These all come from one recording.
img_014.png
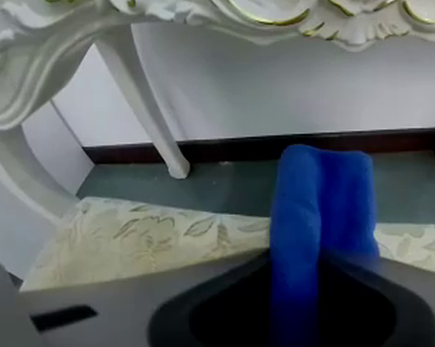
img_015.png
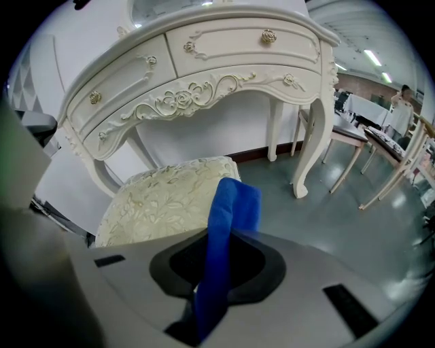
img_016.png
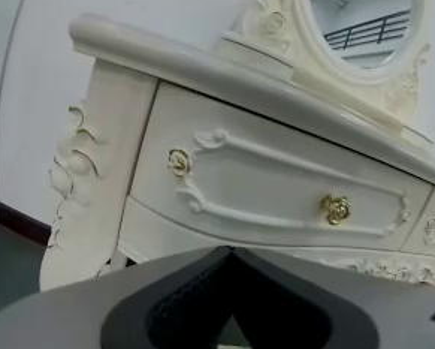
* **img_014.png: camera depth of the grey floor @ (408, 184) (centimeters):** 49.6
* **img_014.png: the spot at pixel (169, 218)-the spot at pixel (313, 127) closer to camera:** spot at pixel (169, 218)
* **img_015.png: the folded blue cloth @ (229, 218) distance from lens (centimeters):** 10.1
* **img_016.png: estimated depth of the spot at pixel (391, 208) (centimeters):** 26.0
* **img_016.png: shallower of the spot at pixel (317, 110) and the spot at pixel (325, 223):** spot at pixel (317, 110)
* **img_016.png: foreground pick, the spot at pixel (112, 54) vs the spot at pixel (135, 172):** spot at pixel (112, 54)
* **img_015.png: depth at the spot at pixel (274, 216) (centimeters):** 51.4
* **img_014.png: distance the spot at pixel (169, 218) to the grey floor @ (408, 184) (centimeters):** 68.5
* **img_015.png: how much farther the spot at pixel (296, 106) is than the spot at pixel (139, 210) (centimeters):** 41.8
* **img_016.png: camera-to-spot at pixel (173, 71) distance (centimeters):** 16.0
